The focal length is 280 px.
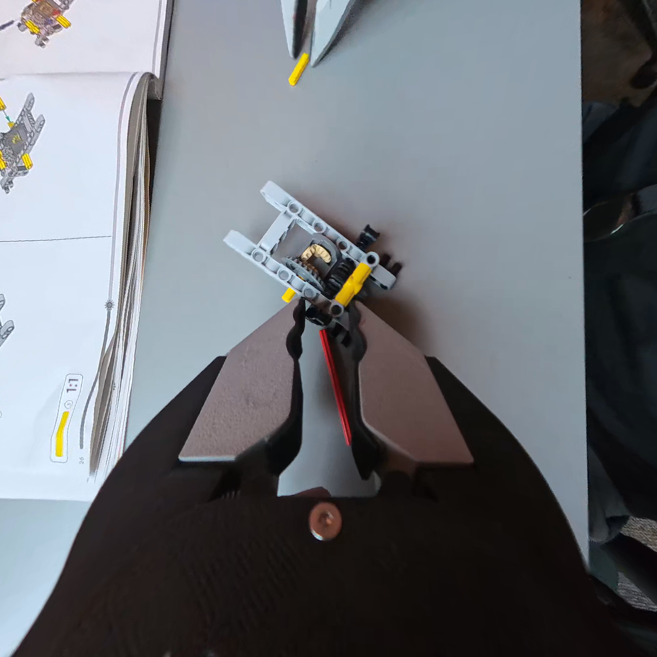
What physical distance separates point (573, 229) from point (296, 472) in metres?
0.21

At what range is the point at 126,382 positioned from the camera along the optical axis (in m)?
0.16

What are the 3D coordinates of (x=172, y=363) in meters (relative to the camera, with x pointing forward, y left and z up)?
(0.160, 0.091, -0.021)

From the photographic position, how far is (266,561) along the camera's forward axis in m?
0.04

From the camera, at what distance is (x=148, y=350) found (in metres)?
0.16

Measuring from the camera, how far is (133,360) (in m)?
0.16

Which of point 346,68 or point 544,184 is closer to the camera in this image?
point 544,184

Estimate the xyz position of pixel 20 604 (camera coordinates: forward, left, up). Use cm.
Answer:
(14.3, 16.0, -14.3)

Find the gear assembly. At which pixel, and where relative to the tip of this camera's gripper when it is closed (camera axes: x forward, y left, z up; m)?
(309,256), offset (-0.005, 0.010, 0.024)

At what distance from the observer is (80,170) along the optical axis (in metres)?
0.17

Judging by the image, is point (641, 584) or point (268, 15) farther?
point (641, 584)

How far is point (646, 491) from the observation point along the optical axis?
230 mm

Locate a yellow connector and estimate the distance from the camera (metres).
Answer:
(353,282), 0.141 metres

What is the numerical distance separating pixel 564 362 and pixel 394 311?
9.4cm

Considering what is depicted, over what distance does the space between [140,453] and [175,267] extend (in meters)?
0.14

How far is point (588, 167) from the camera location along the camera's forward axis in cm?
21.2

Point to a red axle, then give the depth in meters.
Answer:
(336, 387), 0.150 meters

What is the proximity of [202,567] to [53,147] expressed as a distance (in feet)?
0.83

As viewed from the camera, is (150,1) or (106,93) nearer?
(106,93)

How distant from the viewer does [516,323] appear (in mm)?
154
